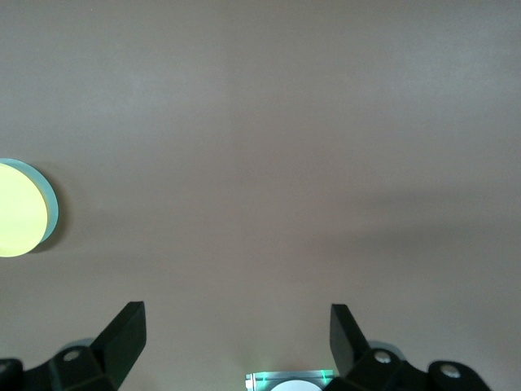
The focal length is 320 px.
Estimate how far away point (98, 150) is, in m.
0.600
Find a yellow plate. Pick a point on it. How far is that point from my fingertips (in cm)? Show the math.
Where the fingertips would meet: at (241, 311), depth ≈ 16.4 cm
Yellow plate: at (22, 204), depth ≈ 59.9 cm
Ahead = object depth − fingertip depth = 59.9 − 16.4 = 43.5 cm
Right of the fingertips ≈ -45.0 cm
Down from the fingertips ≈ -4.6 cm
Distance = √(ahead² + right² + down²) = √(43.5² + (-45.0)² + (-4.6)²) = 62.8 cm
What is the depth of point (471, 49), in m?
0.545
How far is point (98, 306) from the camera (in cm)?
66.6
